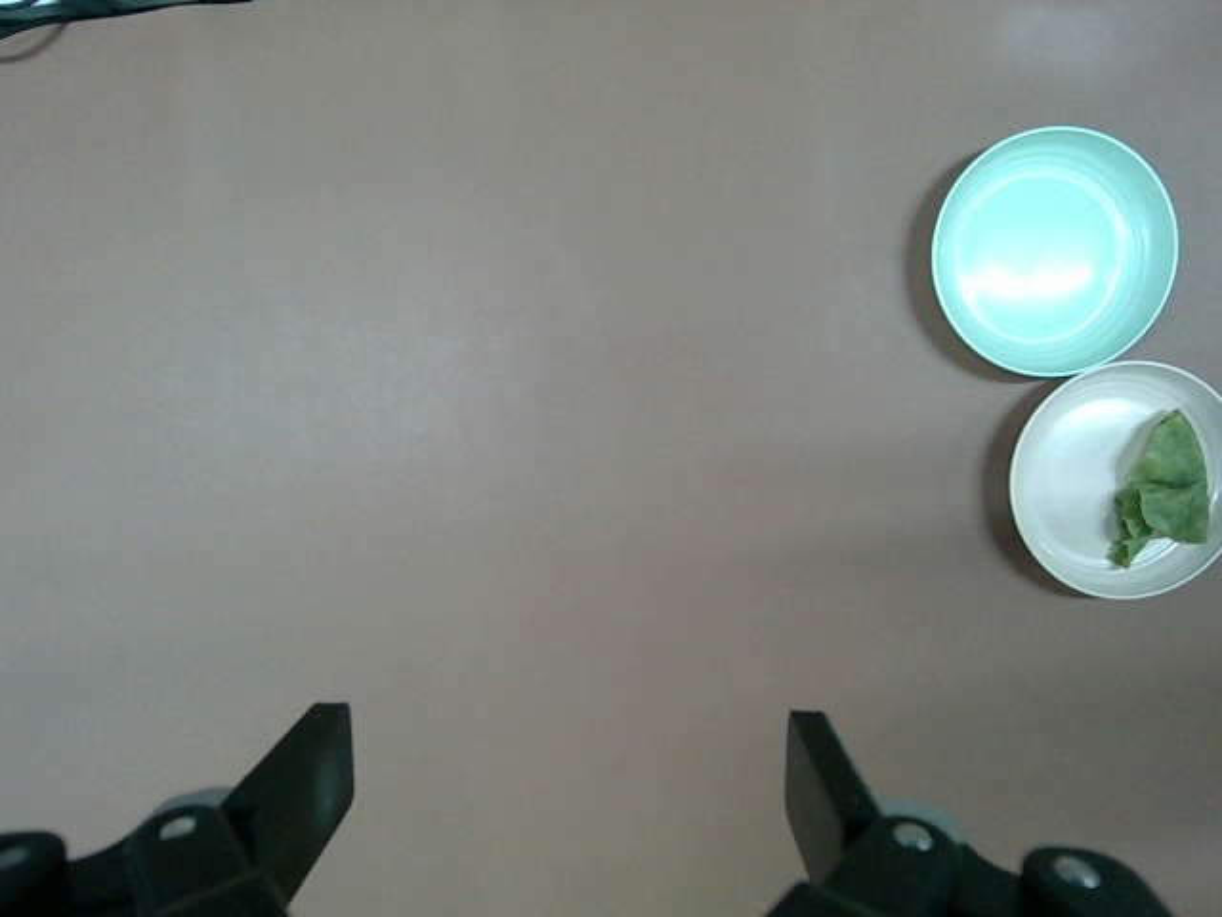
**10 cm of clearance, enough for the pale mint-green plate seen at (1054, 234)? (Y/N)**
N

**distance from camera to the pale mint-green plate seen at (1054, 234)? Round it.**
24 in or so.

